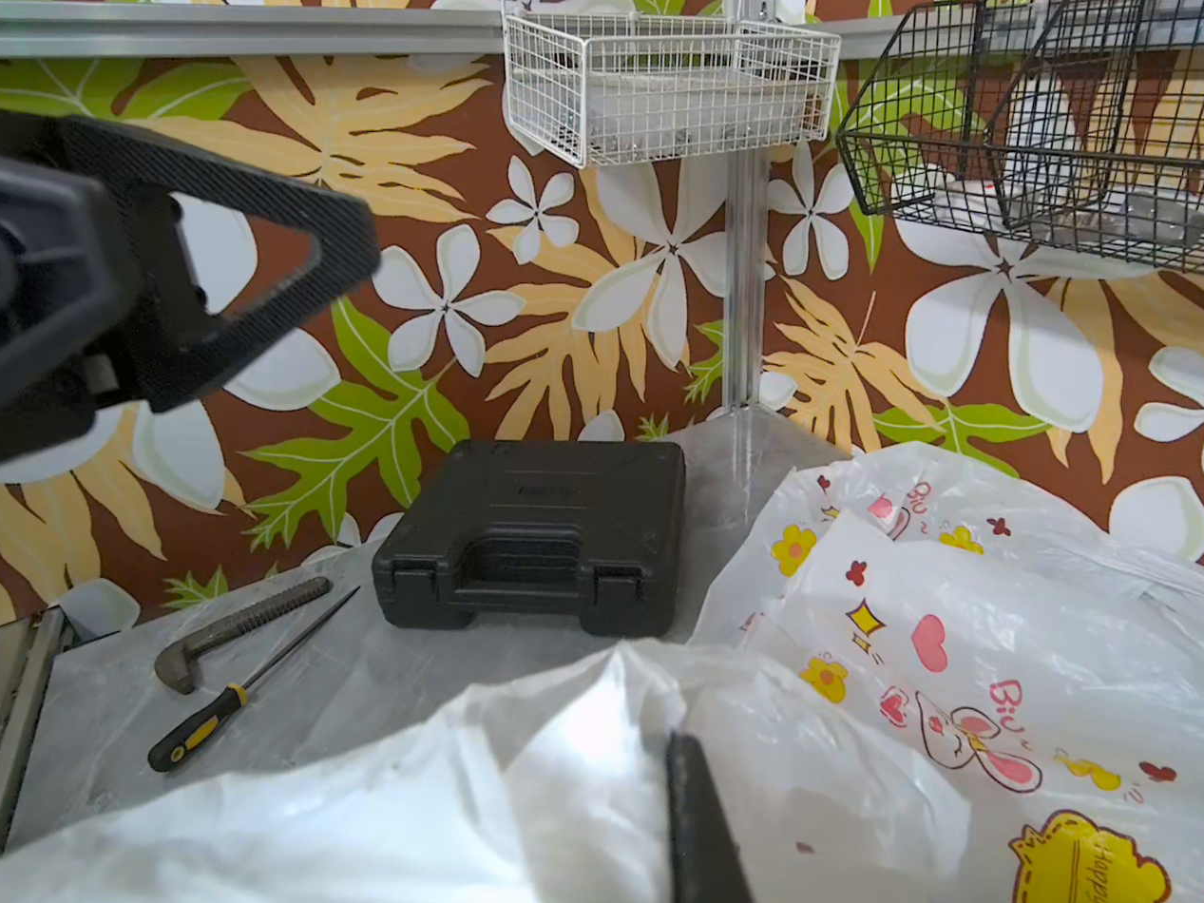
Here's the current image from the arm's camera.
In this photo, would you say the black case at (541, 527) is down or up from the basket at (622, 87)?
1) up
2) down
2
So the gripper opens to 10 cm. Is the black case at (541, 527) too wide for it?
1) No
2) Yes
2
